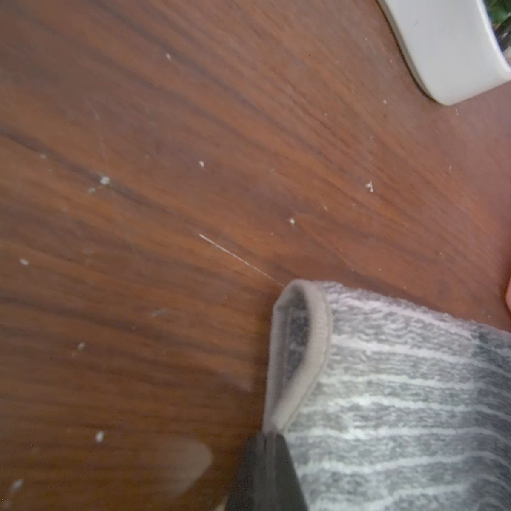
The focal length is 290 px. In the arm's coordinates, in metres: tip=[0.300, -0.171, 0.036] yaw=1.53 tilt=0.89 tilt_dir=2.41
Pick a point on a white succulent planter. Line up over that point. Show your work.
White succulent planter: pixel (445, 36)
Where the gripper would land: (248, 432)
Offset right in the picture ≈ 0.088 m
Offset up in the picture ≈ 0.172 m
Picture right, in the arm's axes = (cos(yaw), sin(yaw)) = (cos(1.53), sin(1.53)) = (0.041, 0.999)
Picture up, in the arm's axes = (-sin(yaw), cos(yaw)) = (-0.999, 0.041)
Move = offset right × picture right + offset up × picture up = 0.088 × (0.041, 0.999) + 0.172 × (-0.999, 0.041) = (-0.168, 0.095) m
Target = tip + move = (0.300, -0.171) + (-0.168, 0.095) = (0.132, -0.076) m
Distance to move = √((-0.168)² + 0.095²) = 0.193 m
Lined up before moving (within 0.02 m)? 0.193 ≥ 0.02, so no
